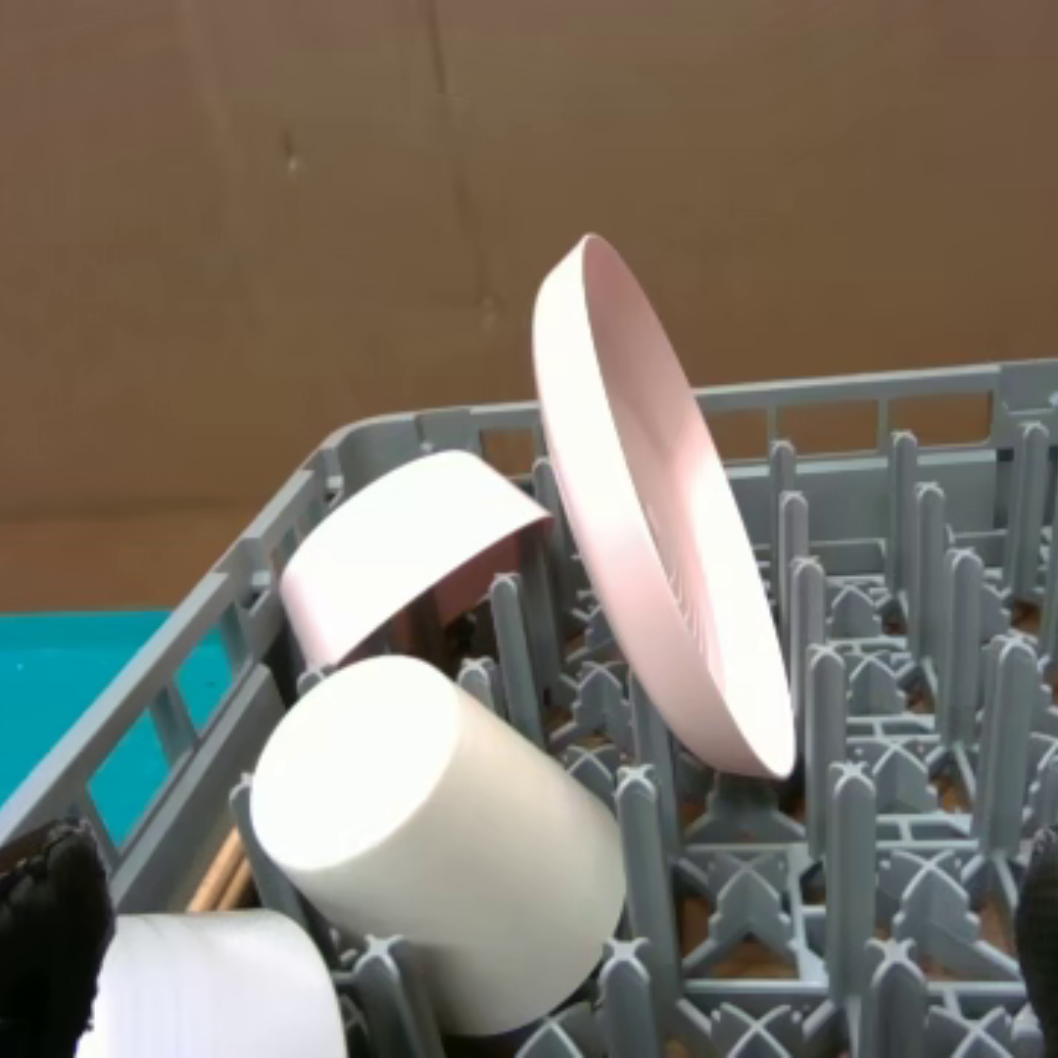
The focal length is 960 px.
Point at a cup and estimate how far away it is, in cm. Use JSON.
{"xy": [436, 839], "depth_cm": 21.1}
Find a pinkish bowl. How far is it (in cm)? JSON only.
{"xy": [409, 545], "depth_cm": 34.7}
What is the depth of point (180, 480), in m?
0.698
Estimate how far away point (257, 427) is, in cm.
66.7
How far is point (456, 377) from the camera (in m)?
0.627
